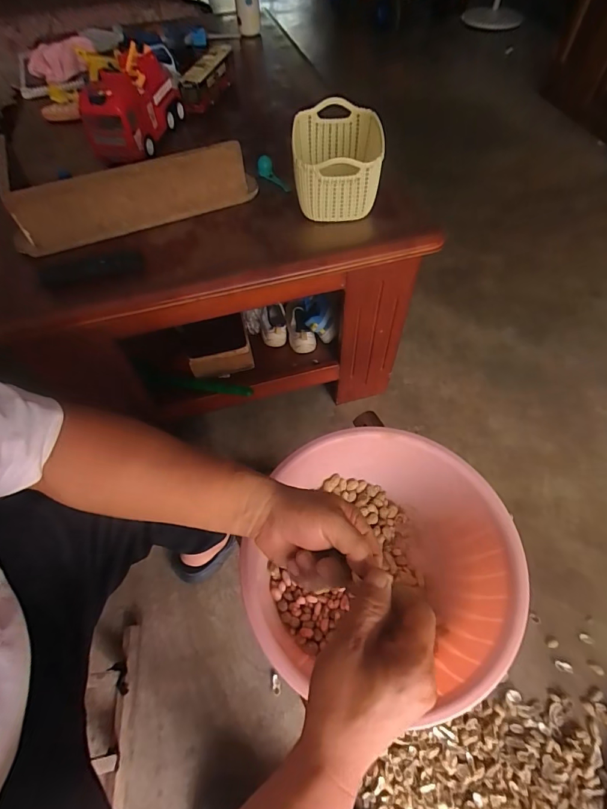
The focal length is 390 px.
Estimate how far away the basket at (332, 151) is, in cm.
66.9
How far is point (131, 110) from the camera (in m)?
0.747
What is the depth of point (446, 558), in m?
0.419
